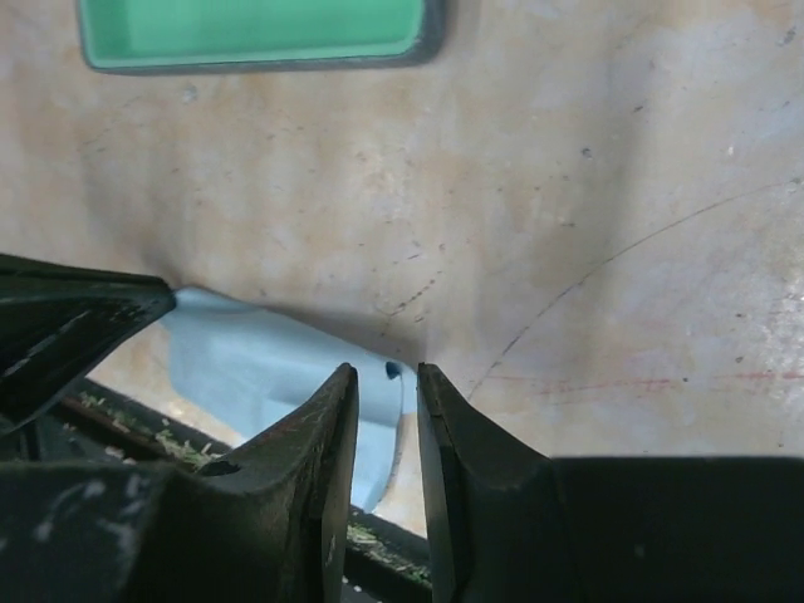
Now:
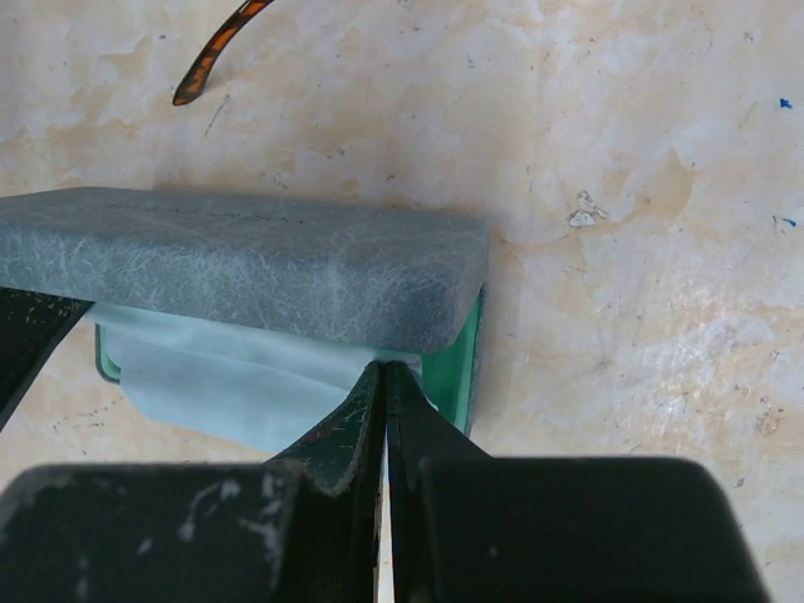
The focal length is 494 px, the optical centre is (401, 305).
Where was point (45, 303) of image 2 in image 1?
moved
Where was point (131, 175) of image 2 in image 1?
out of view
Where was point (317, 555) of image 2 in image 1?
on the gripper
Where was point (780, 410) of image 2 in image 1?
out of view
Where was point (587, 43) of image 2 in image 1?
out of view
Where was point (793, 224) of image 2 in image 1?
out of view
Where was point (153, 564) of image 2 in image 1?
on the gripper
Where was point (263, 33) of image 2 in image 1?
out of view
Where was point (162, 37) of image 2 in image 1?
out of view
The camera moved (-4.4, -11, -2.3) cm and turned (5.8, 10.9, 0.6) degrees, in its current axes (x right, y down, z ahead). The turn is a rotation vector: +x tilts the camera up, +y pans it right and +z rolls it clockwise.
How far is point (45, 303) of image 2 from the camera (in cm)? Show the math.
Match in image 1: it moved, so can't triangulate
Depth by eye ≈ 16.2 cm
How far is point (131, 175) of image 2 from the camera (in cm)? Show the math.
Match in image 1: out of view, so can't triangulate
Depth by eye ≈ 21.2 cm
